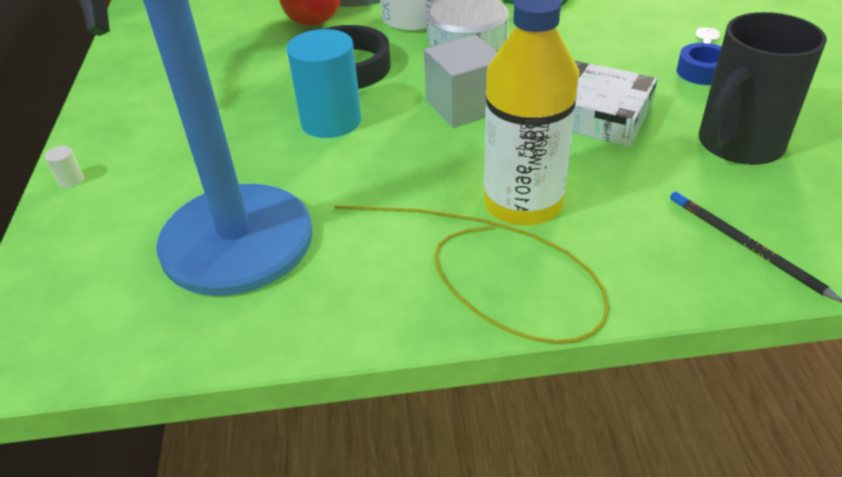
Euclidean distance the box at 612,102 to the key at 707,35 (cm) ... 21
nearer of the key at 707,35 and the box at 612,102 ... box
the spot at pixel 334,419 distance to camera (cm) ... 153
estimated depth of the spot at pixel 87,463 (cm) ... 114
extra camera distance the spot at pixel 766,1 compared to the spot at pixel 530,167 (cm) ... 29
